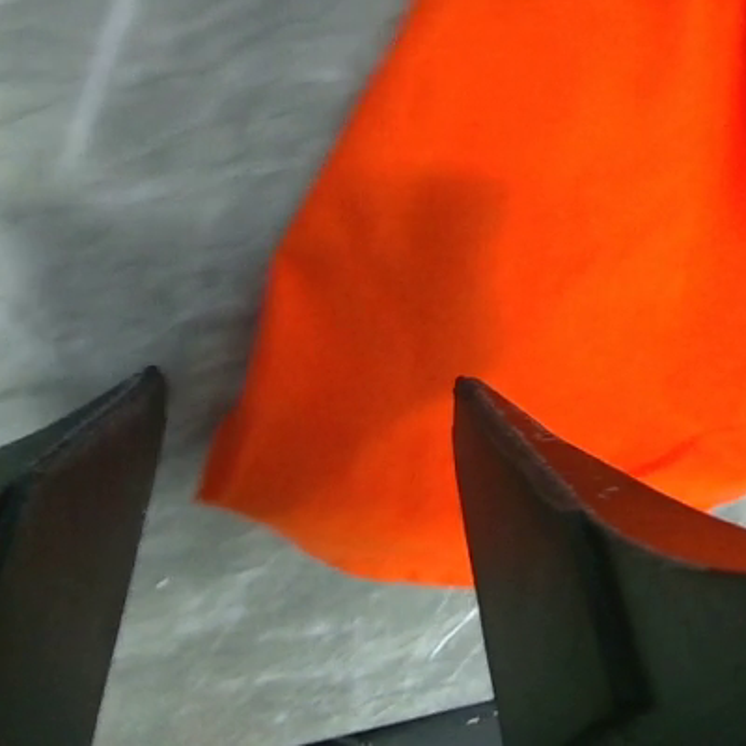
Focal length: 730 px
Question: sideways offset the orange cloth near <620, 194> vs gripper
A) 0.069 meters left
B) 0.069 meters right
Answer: B

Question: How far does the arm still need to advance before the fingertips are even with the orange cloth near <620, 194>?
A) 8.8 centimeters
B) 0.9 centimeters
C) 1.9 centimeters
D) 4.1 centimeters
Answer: D

